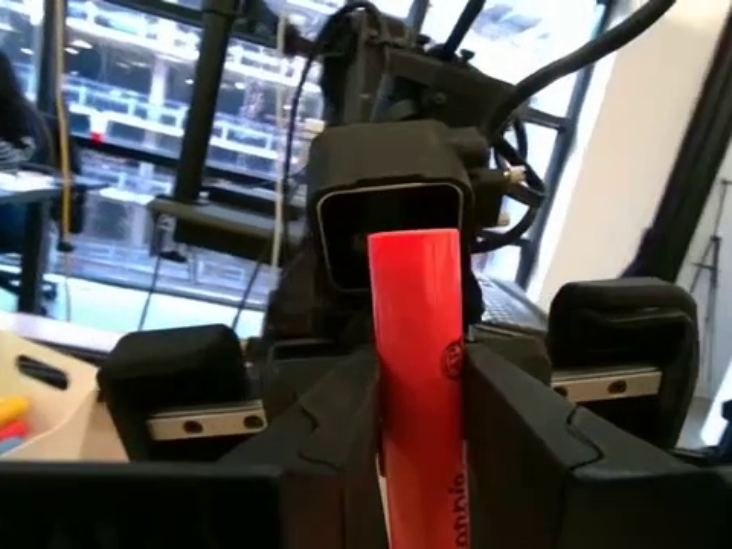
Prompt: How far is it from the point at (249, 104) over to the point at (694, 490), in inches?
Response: 123.6 inches

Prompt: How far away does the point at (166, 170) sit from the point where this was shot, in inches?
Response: 113.4 inches

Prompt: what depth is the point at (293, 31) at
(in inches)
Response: 33.0 inches

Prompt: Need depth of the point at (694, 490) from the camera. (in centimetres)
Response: 3.6 centimetres

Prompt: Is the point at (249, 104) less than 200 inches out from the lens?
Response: yep

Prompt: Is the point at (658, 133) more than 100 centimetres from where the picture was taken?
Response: yep

